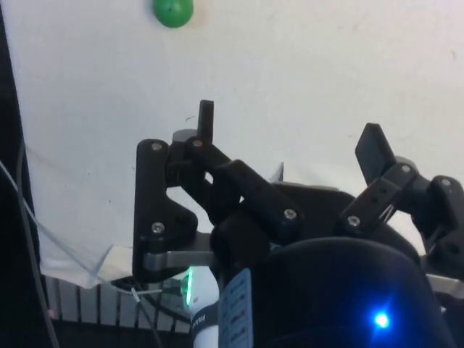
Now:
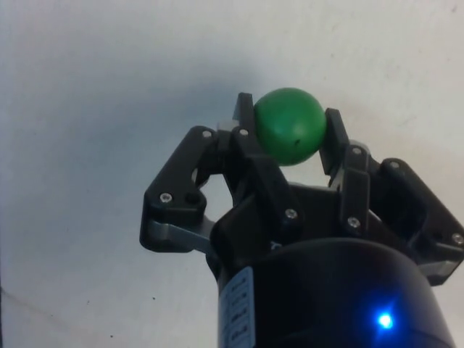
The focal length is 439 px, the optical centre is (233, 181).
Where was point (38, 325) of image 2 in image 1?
[57, 195]
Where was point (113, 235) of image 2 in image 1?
[97, 120]
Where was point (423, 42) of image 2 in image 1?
out of view
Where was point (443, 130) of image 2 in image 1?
[297, 21]
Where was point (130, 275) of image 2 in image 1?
[113, 150]
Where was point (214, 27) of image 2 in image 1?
out of view
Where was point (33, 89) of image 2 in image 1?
[30, 16]
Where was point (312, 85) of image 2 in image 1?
out of view
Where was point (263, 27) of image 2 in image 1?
out of view
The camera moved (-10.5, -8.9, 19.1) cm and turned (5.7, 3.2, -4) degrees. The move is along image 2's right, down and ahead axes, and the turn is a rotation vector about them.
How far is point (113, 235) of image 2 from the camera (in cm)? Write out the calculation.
Match in image 1: (97, 120)
Lens distortion: small
Corrected for the turn = (97, 120) rotated by (-5.7, -3.2, 4) degrees = (74, 153)
Parallax in y = 153 - 235 = -82 px
Pixels from centre = 153 - 181 = -28 px
Depth = (focal length · move down - pixels from centre · move ahead) / parallax = (439 · (-8.9) - (-28) · 19.1) / (-82) = (-3907.1 - (-534.8)) / (-82) = -3372.3 / (-82) = 41.1 cm
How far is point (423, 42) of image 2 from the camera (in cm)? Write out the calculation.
Match in image 1: out of view, so can't triangulate
Depth by eye ≈ 30.0 cm
